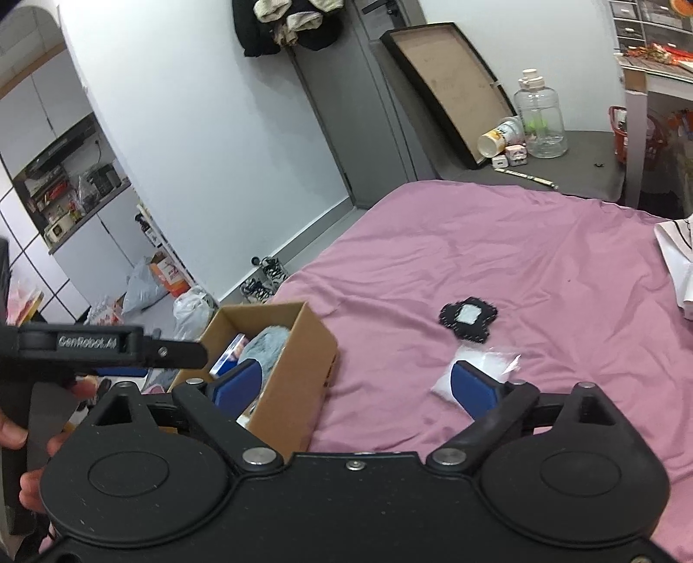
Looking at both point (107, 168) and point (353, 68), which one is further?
point (107, 168)

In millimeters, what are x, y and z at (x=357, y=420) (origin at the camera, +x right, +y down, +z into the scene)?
(3, 143, 322)

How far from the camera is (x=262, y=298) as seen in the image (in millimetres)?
1287

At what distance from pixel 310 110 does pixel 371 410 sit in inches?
61.30

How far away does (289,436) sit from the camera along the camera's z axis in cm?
29.0

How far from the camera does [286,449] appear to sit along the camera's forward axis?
11.13 inches

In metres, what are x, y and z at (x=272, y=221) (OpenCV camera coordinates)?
(-0.403, -0.317, 1.531)

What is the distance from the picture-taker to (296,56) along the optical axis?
4.192ft

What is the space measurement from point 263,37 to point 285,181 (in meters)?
0.721

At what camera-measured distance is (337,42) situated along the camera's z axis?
1078mm

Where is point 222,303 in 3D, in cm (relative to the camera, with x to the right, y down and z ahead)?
(-62.5, 8.5, 143.8)

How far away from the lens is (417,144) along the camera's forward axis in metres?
1.231

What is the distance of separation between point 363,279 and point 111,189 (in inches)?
98.86

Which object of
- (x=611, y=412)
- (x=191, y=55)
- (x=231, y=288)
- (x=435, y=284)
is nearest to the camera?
(x=611, y=412)

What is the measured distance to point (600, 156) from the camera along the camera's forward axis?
56.5 centimetres

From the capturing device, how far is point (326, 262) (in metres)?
0.571

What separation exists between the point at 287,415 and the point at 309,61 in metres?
1.528

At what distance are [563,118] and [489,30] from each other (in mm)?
354

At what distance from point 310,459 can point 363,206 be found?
1.772 metres

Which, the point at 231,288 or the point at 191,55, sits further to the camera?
the point at 231,288

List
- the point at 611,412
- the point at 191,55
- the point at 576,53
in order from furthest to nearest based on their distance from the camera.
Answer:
the point at 191,55
the point at 576,53
the point at 611,412

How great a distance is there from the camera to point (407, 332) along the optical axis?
0.390 m

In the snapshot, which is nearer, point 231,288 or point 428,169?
point 428,169
